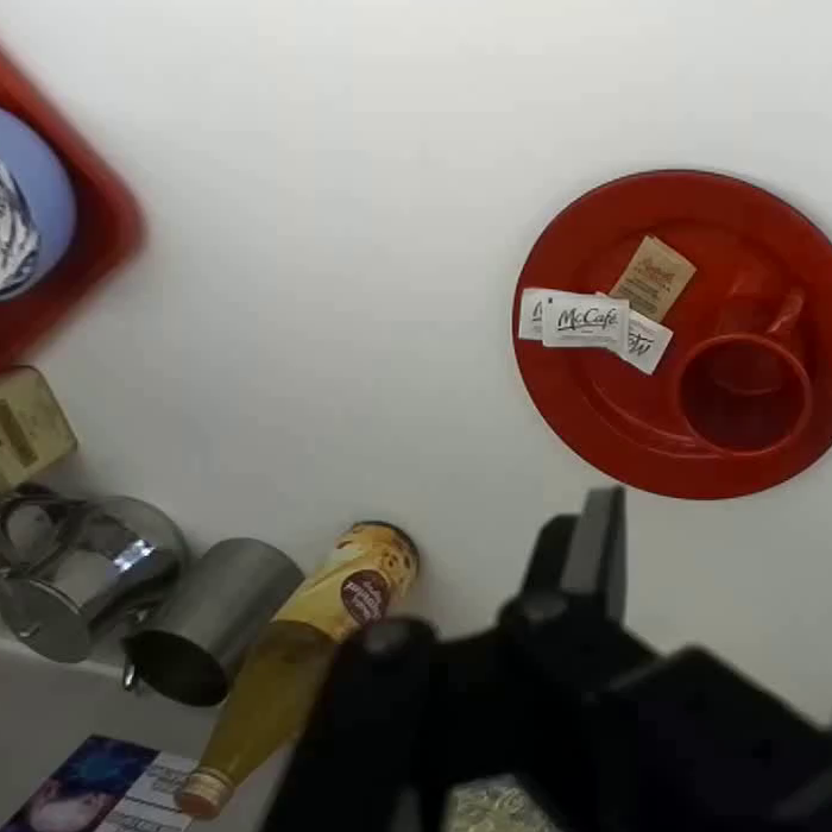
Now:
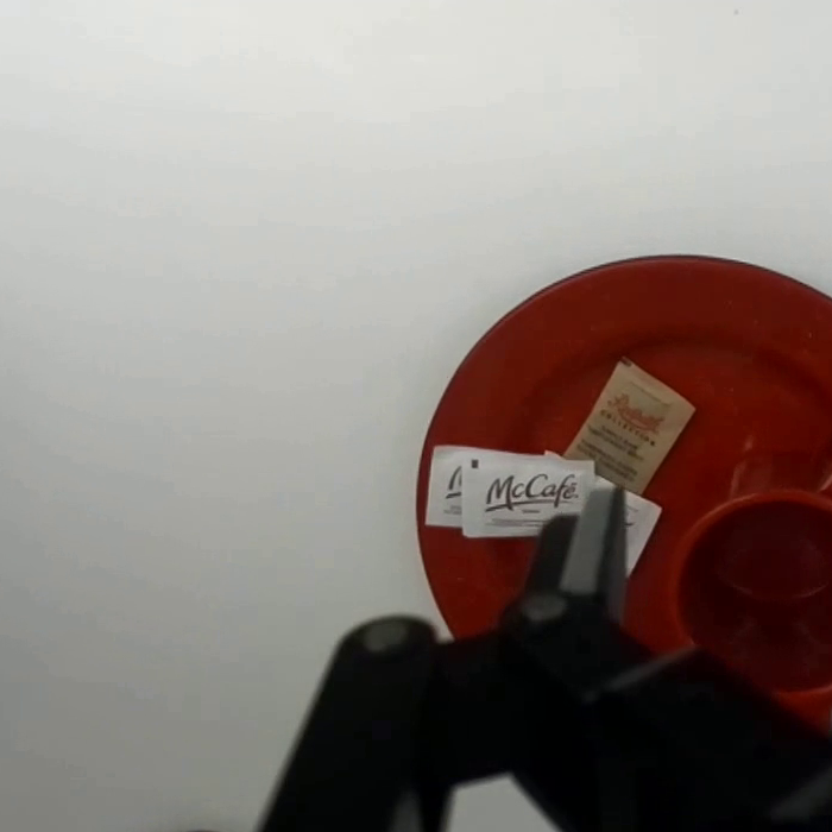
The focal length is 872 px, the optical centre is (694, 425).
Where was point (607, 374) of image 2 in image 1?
[638, 243]
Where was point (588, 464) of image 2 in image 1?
[625, 302]
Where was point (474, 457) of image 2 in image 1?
[550, 295]
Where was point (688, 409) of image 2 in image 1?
[692, 269]
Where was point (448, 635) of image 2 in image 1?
[533, 407]
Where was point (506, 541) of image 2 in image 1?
[572, 349]
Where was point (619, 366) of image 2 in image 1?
[646, 238]
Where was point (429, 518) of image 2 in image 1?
[521, 334]
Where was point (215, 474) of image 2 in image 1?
[375, 296]
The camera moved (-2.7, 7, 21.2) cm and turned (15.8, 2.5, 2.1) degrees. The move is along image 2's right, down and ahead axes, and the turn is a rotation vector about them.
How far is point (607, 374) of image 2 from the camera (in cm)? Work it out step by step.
In image 1: (638, 243)
Lens distortion: small
Without the rotation = (638, 243) rotated by (-15.8, -2.5, -2.1) degrees = (599, 489)
Disparity in y = 489 - 374 = 115 px
Pixels from centre = 489 - 425 = 64 px
Depth = (focal length * move down - pixels from centre * move ahead) / disparity = (872 * 7 - 64 * 21.2) / 115 = (6104 - 1356.8) / 115 = 4747.2 / 115 = 41.3 cm
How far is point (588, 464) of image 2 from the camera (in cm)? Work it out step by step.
In image 1: (625, 302)
Lens distortion: small
Without the rotation = (625, 302) rotated by (-15.8, -2.5, -2.1) degrees = (586, 547)
Disparity in y = 547 - 464 = 83 px
Pixels from centre = 547 - 425 = 122 px
Depth = (focal length * move down - pixels from centre * move ahead) / disparity = (872 * 7 - 122 * 21.2) / 83 = (6104 - 2586.4) / 83 = 3517.6 / 83 = 42.4 cm
